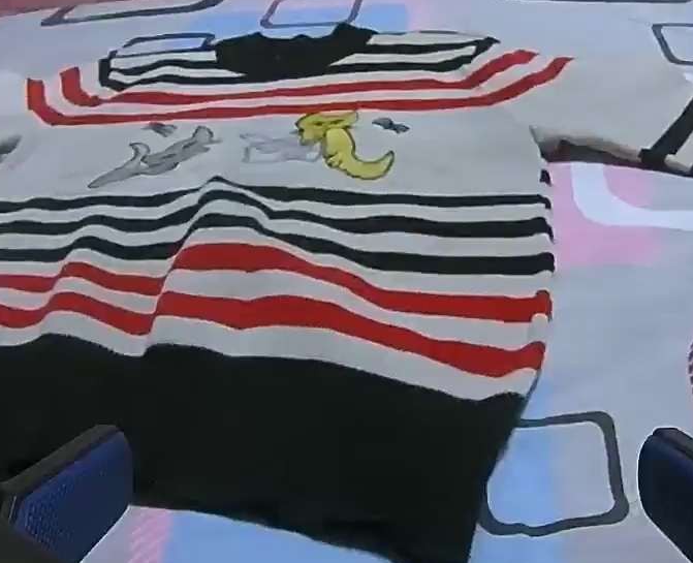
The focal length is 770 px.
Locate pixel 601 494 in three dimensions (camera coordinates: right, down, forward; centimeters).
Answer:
(11.0, 9.3, 31.4)

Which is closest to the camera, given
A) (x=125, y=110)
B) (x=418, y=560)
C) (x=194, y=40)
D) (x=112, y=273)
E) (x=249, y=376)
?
(x=418, y=560)

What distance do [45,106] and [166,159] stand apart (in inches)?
7.39

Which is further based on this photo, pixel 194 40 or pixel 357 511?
pixel 194 40

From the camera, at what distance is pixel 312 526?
313mm

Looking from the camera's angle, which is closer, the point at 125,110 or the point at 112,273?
the point at 112,273

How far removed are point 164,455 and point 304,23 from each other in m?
0.593

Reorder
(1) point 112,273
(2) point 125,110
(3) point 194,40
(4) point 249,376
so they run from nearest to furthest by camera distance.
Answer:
1. (4) point 249,376
2. (1) point 112,273
3. (2) point 125,110
4. (3) point 194,40

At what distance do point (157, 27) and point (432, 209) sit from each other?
51.6cm

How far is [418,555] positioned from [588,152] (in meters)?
0.357

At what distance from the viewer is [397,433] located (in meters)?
0.345

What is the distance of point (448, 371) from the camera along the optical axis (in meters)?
0.376

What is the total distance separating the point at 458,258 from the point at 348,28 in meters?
0.395

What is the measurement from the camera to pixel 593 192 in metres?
0.498

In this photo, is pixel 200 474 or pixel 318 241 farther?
pixel 318 241

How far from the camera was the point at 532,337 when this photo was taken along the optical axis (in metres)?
0.385

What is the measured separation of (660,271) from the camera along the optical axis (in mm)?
427

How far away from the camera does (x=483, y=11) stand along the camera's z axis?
79.3 centimetres

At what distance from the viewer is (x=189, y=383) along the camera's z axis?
0.382m

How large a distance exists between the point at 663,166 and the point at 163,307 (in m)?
0.358

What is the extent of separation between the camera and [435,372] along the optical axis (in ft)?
1.234

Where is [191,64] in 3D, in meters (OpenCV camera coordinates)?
(-0.155, -0.213, 0.732)

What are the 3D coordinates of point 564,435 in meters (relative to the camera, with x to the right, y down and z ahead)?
(0.100, 0.072, 0.343)
